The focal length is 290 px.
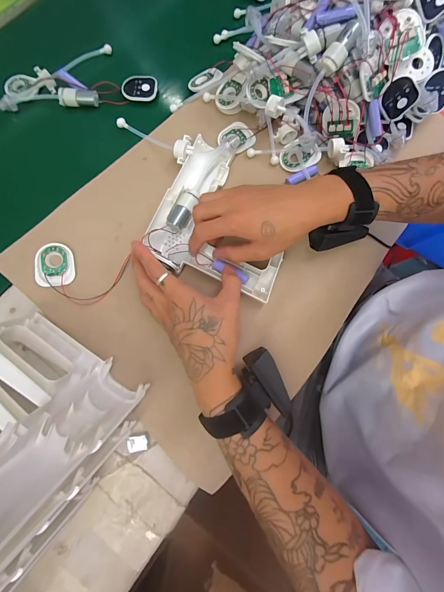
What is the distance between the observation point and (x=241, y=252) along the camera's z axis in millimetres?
346

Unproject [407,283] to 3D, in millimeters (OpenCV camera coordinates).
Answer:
(260, -25, 431)

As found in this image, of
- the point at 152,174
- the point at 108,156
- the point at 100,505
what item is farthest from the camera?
the point at 108,156

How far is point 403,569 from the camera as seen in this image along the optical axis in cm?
26.2

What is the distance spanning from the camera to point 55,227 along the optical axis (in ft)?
1.241

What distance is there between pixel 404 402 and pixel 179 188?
367 mm

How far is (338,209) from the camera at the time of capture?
0.316m

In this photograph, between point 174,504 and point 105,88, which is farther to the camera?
point 105,88

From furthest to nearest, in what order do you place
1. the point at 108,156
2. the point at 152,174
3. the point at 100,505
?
1. the point at 108,156
2. the point at 152,174
3. the point at 100,505

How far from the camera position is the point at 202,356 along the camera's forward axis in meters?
0.312

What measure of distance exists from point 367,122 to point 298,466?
0.439 meters

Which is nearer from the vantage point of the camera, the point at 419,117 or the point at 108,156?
the point at 419,117

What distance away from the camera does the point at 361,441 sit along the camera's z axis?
38.2cm

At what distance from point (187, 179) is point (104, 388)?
296 mm

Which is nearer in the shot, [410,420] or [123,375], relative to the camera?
[410,420]

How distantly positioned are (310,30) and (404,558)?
0.544 meters

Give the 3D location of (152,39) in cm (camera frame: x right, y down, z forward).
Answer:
(-21.6, -79.3, 77.7)

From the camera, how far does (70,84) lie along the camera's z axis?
1.388 ft

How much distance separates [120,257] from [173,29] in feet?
2.599

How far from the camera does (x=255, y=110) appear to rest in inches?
16.24

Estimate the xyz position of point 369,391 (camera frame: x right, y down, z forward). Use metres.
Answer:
(0.171, 0.105, 0.376)

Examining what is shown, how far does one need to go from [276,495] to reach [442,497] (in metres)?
0.126

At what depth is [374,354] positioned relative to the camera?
1.273 feet
